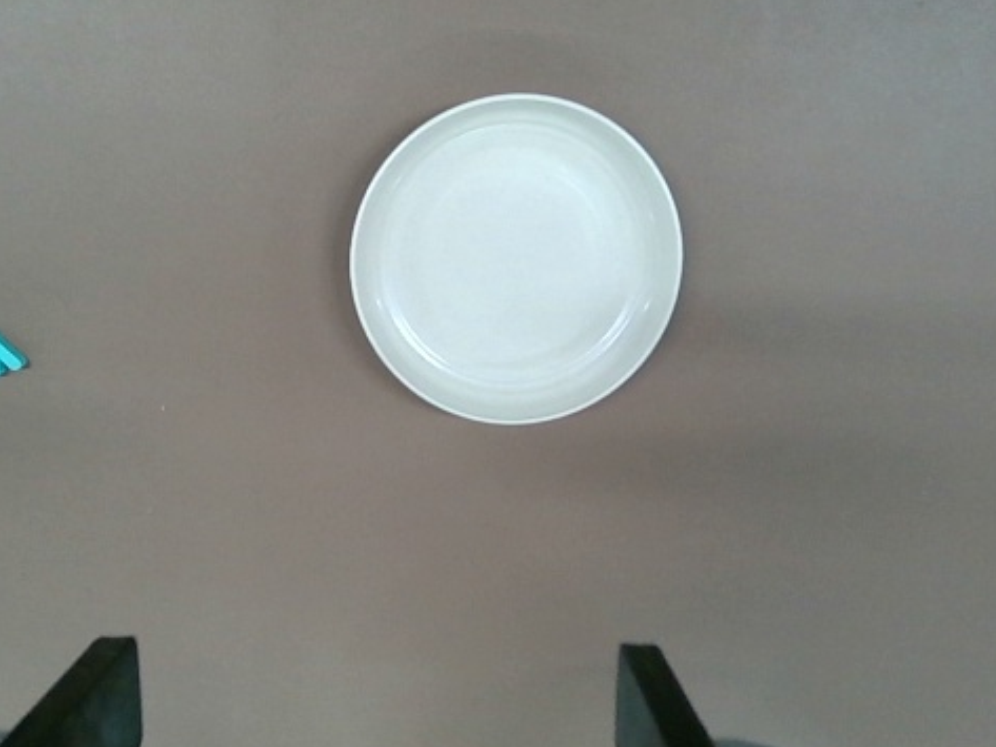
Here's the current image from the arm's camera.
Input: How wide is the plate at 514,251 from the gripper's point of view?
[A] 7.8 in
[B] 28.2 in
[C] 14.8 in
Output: A
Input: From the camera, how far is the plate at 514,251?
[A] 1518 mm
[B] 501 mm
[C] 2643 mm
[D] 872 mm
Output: B
